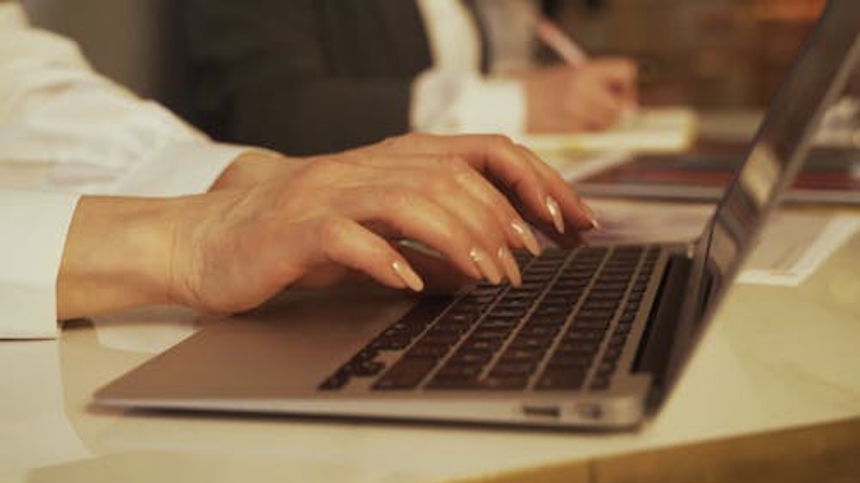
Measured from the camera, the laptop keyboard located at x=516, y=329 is 2.8 feet away.
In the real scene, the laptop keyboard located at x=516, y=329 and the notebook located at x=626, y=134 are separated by 2.5 feet, point to point.
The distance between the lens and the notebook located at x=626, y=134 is 5.2 feet.
